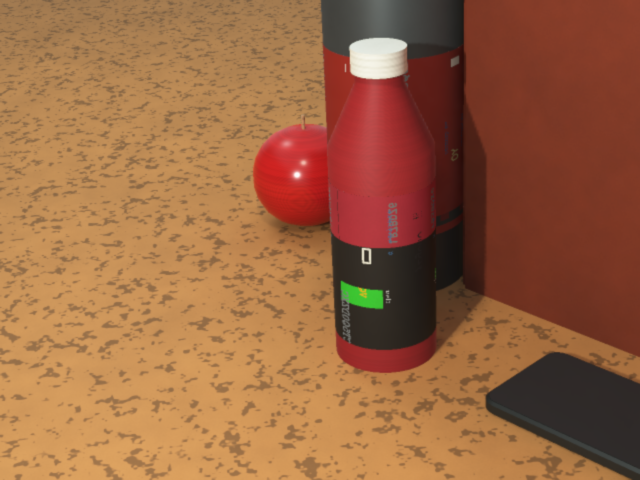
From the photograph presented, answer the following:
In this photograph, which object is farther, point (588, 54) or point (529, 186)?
point (529, 186)

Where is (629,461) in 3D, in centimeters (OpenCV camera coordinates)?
(15.0, 10.7, 58.5)

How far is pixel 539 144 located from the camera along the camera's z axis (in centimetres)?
68.8

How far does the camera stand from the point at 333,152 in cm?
64.5

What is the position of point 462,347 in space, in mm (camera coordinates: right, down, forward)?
(83, 63, 705)

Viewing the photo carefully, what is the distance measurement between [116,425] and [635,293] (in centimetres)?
29.4

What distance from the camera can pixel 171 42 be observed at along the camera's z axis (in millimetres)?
1314

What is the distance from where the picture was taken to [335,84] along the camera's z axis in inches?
28.57

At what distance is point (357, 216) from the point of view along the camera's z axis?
64.6 centimetres

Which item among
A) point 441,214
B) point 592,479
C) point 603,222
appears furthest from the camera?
point 441,214

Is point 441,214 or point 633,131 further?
point 441,214

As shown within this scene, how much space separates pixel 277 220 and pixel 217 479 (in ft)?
1.013

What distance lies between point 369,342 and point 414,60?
0.541ft

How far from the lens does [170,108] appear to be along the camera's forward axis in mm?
1115

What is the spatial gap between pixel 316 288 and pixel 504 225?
0.430ft

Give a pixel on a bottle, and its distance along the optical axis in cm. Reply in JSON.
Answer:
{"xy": [382, 217], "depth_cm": 64.2}

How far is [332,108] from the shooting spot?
29.00 inches

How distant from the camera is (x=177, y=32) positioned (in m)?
1.349
